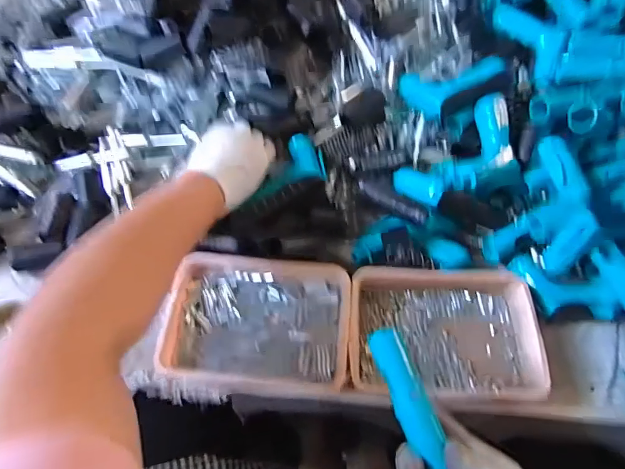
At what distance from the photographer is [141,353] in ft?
1.68

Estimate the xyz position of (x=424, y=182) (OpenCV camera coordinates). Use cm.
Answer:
(13.5, -6.2, 52.9)

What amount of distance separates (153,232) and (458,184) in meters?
0.35

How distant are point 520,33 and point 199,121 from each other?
1.534 ft

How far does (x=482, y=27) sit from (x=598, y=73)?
16.1 cm

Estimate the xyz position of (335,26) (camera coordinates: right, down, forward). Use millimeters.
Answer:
(31, -287, 609)

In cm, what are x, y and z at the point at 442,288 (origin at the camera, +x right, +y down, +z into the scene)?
(15.8, 6.6, 53.3)

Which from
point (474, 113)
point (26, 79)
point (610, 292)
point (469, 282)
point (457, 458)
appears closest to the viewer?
point (457, 458)

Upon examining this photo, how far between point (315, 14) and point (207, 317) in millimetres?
419

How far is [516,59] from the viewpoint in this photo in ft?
2.07

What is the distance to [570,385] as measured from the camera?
0.47 meters

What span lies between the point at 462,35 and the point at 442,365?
0.46 metres

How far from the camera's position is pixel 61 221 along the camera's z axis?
575 millimetres

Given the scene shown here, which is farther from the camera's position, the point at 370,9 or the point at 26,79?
the point at 26,79

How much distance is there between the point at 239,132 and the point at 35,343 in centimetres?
33.0

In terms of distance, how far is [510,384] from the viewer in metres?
0.48

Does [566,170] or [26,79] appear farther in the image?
[26,79]

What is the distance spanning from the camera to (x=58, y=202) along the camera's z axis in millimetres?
590

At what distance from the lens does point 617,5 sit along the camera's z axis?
0.56m

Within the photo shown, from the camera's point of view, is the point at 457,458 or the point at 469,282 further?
the point at 469,282

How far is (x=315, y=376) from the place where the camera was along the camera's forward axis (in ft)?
1.60

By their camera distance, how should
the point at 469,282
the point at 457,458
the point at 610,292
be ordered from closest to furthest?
the point at 457,458 → the point at 610,292 → the point at 469,282

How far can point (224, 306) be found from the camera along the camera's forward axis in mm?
520
